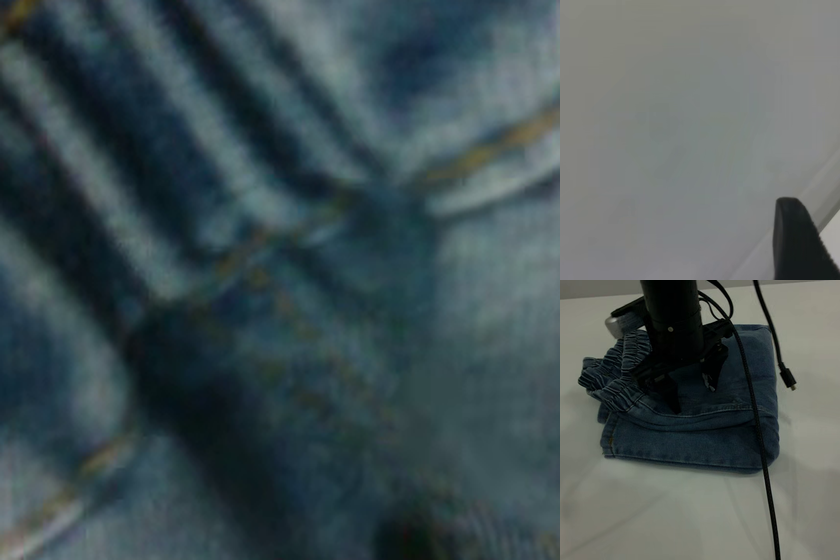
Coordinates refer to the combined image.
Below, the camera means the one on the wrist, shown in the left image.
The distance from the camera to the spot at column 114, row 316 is 14cm.
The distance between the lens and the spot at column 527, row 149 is 13cm.
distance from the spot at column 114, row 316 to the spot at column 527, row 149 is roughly 5cm
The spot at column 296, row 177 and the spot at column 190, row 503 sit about 4cm from each other.
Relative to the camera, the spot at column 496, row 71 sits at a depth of 13cm.
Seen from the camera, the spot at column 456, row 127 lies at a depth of 13cm.
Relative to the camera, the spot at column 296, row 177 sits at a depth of 14cm.
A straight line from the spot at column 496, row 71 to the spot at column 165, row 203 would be 4cm long.
